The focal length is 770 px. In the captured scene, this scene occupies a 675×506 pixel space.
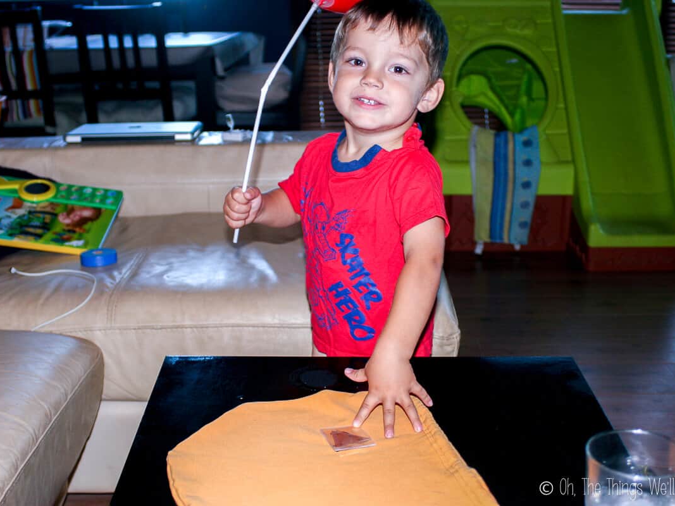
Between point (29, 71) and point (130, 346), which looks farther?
point (29, 71)

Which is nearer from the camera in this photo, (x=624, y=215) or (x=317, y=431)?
(x=317, y=431)

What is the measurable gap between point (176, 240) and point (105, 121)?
165 centimetres

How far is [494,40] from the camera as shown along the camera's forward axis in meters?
3.61

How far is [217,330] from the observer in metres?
1.73

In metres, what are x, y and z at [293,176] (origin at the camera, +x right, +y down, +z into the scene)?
(-0.08, -0.14, 1.43)

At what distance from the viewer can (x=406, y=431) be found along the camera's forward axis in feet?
2.88

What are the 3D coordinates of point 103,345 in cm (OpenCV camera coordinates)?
(-52, 21, 171)

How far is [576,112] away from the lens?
350cm

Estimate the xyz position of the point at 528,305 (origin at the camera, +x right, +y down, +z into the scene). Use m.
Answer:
(0.73, 0.20, 2.91)

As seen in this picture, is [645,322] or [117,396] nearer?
[117,396]

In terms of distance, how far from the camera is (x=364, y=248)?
1200 millimetres

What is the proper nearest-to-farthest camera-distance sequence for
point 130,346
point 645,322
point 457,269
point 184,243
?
point 130,346 → point 184,243 → point 645,322 → point 457,269

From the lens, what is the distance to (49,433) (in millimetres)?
1308

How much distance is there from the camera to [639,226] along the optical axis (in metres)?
3.37

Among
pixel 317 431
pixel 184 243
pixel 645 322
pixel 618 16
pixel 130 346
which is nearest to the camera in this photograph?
pixel 317 431

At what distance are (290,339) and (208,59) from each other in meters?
2.00

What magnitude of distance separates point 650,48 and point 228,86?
81.1 inches

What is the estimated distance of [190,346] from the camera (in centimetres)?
174

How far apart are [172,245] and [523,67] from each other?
2535 mm

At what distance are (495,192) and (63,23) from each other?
124 inches

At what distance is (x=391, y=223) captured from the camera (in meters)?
1.18

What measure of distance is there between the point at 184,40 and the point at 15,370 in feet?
8.96
